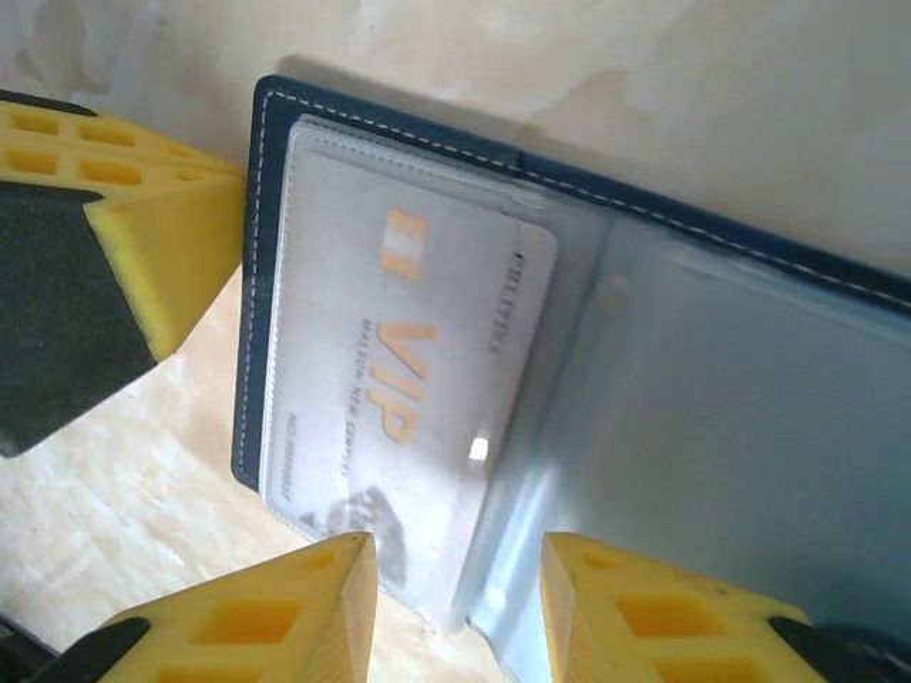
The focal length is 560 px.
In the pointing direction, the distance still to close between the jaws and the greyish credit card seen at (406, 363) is 2.6 centimetres.
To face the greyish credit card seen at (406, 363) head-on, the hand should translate 1.0 centimetres to the left and 2.3 centimetres up.
